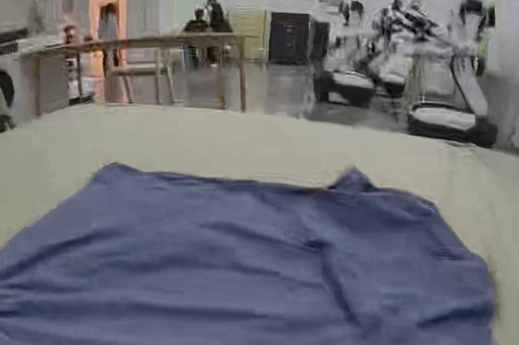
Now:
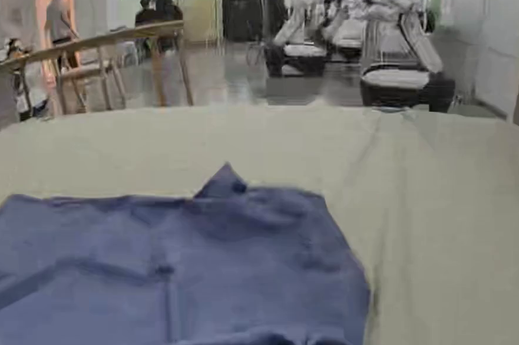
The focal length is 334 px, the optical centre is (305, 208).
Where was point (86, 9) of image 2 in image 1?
[138, 10]
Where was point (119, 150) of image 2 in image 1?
[216, 142]
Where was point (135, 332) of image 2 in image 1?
[302, 295]
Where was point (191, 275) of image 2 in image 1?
[345, 251]
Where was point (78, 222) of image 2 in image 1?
[201, 196]
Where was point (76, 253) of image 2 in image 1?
[212, 222]
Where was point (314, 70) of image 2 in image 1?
[361, 101]
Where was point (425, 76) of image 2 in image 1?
[471, 118]
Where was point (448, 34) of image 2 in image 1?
[493, 80]
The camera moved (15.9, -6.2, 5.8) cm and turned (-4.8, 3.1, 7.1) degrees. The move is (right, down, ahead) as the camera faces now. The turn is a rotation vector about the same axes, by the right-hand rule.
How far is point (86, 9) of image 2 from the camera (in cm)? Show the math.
In image 1: (138, 10)
Lens distortion: too large to triangulate
Depth by eye ≈ 506.6 cm
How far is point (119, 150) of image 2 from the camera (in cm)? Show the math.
In image 1: (216, 142)
Lens distortion: too large to triangulate
Depth by eye ≈ 72.0 cm
